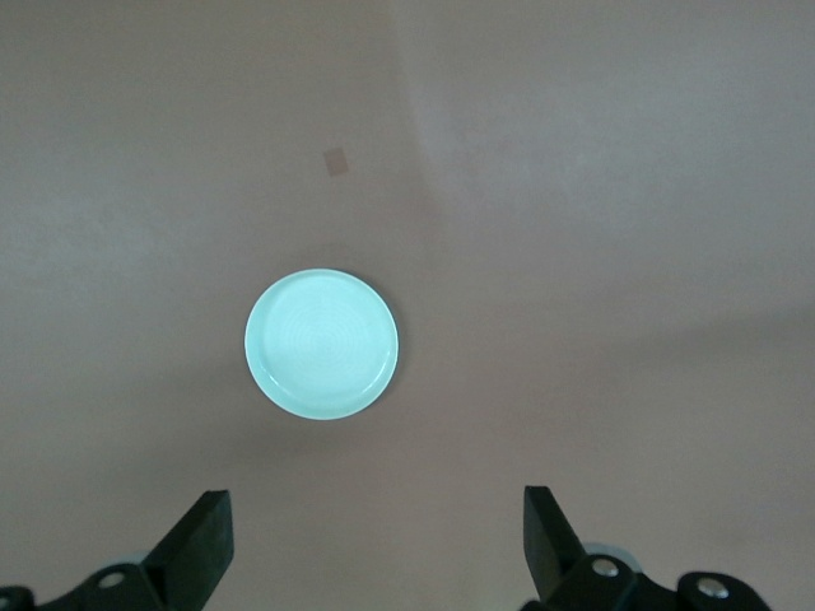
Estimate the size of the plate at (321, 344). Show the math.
True size ≈ 18.7 cm
Edges: (245, 344), (397, 344)
Apparent size = 397 − 245 = 152 px
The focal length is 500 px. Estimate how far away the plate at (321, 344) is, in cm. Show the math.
Depth = focal length × true size ÷ apparent size = 500 × 18.7 ÷ 152 = 61.5 cm
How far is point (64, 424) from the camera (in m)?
0.626
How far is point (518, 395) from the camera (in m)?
0.623
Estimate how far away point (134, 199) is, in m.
0.586
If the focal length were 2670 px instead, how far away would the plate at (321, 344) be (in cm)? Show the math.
Depth = focal length × true size ÷ apparent size = 2670 × 18.7 ÷ 152 = 328.5 cm
